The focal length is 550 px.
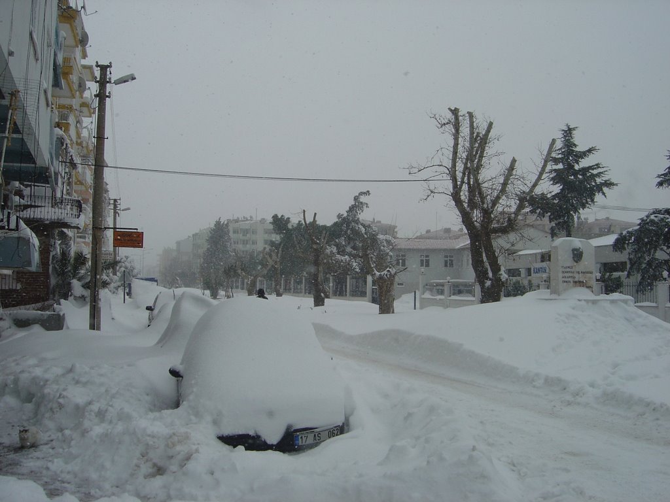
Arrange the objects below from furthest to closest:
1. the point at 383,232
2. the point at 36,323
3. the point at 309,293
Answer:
the point at 383,232 → the point at 309,293 → the point at 36,323

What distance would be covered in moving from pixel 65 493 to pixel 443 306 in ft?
78.3

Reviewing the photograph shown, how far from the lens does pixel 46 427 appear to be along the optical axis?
599 cm

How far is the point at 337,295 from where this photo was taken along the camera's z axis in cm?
4944

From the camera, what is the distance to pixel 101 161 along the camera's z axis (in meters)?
16.2

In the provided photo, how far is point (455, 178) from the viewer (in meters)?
21.1

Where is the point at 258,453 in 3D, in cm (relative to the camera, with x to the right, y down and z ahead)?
(-69, 183, 491)

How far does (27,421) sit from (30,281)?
1797 centimetres

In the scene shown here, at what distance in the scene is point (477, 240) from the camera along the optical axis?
20594mm

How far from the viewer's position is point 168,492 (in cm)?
431

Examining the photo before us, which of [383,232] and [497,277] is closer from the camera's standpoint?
[497,277]

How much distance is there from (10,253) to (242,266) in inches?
1313

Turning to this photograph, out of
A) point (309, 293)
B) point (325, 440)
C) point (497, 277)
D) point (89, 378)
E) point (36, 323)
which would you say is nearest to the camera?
point (325, 440)

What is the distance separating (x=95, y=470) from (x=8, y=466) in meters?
1.10

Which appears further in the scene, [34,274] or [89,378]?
[34,274]

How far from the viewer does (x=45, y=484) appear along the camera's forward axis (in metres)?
4.71

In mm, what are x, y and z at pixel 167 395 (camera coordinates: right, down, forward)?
(-1983, 1704, 6441)

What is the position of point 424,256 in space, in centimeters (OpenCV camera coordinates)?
(907, 56, 5497)

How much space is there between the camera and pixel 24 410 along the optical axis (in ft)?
21.8

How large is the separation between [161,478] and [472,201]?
18.1 m

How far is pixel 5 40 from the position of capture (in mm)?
8250

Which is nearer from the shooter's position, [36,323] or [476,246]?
[36,323]

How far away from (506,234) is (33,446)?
61.8 feet
